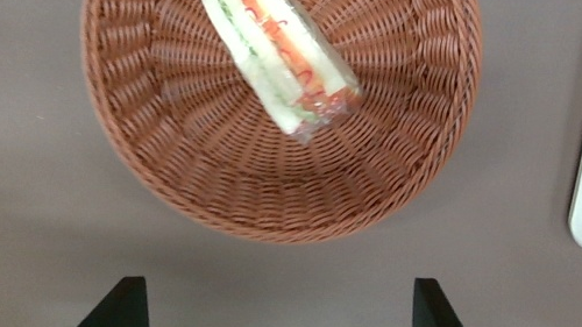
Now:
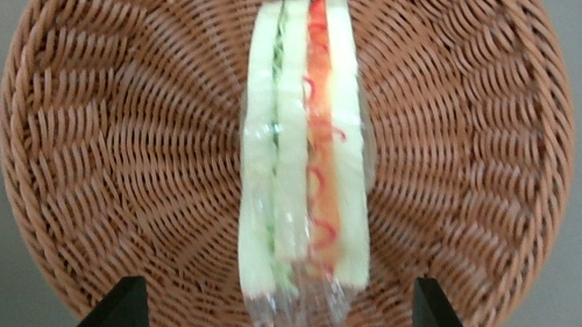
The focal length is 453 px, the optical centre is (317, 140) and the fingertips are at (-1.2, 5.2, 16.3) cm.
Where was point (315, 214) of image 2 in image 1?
[296, 71]
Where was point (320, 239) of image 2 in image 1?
[305, 80]
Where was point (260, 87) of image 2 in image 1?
[227, 34]
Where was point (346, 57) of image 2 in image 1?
out of view
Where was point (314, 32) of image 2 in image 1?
out of view
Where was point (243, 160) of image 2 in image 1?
[243, 74]
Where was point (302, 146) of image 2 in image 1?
[268, 44]
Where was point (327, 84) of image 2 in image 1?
[258, 2]
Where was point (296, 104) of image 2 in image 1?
[251, 26]
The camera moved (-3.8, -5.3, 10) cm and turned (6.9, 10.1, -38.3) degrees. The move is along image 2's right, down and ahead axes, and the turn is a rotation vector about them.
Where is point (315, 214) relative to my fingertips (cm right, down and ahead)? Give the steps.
Match in image 1: (296, 71)
Lens distortion: small
Corrected for the turn = (296, 71) rotated by (-6.9, -10.1, 38.3) degrees = (251, 98)
Parallax in y = 98 - 214 = -116 px
Pixels from centre = 98 - 140 = -42 px
Depth = (focal length × move down - pixels from centre × move ahead) / parallax = (453 × (-5.3) - (-42) × 10) / (-116) = (-2400.9 - (-420)) / (-116) = -1980.9 / (-116) = 17.1 cm
Right of the camera = (x - centre x) × depth / focal length = (315 - 317) × 17.1 / 453 = -0.1 cm
Down from the camera = (y - centre y) × depth / focal length = (214 - 140) × 17.1 / 453 = 2.8 cm
From the fingertips = (right, down, depth) - fingertips = (-0.1, 2.8, 17.1) - (-1.2, 5.2, 16.3) = (1.1, -2.4, 0.8) cm
Would the fingertips close on that exact spot? no
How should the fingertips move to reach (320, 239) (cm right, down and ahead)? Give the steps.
Match in image 1: (305, 80)
Lens distortion: small
Corrected for the turn = (305, 80) rotated by (-6.9, -10.1, 38.3) degrees = (253, 110)
Parallax in y = 110 - 239 = -129 px
Pixels from centre = 110 - 140 = -30 px
Depth = (focal length × move down - pixels from centre × move ahead) / parallax = (453 × (-5.3) - (-30) × 10) / (-129) = (-2400.9 - (-300)) / (-129) = -2100.9 / (-129) = 16.3 cm
Right of the camera = (x - centre x) × depth / focal length = (320 - 317) × 16.3 / 453 = 0.1 cm
Down from the camera = (y - centre y) × depth / focal length = (239 - 140) × 16.3 / 453 = 3.6 cm
From the fingertips = (right, down, depth) - fingertips = (0.1, 3.6, 16.3) - (-1.2, 5.2, 16.3) = (1.3, -1.6, 0.0) cm
Would the fingertips close on that exact spot? maybe
